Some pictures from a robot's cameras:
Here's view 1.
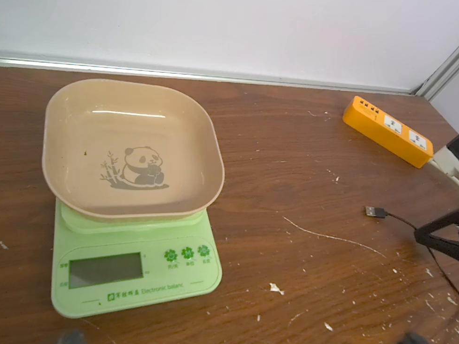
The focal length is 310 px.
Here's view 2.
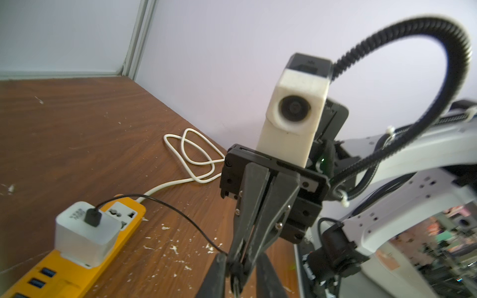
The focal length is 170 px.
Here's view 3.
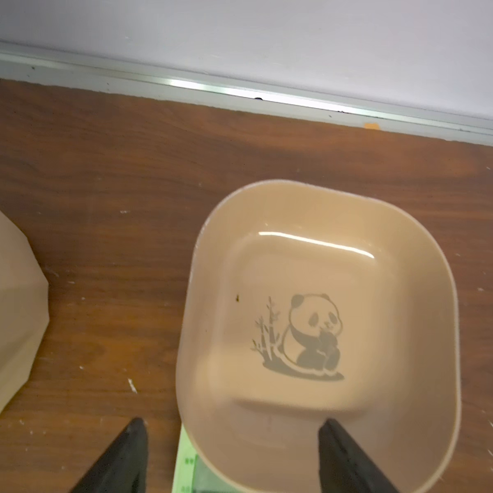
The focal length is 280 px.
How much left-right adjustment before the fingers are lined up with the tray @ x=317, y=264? Probably 5.6 cm to the right.
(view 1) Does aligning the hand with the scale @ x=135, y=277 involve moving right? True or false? false
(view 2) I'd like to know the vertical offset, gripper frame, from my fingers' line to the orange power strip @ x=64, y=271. Target offset 8.3 cm down.
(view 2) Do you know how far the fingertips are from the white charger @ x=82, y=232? Distance is 16.6 cm.
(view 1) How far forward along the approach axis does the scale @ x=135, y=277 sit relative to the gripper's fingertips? About 12.2 cm.
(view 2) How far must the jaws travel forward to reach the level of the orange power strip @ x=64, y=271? Around 4.4 cm forward.
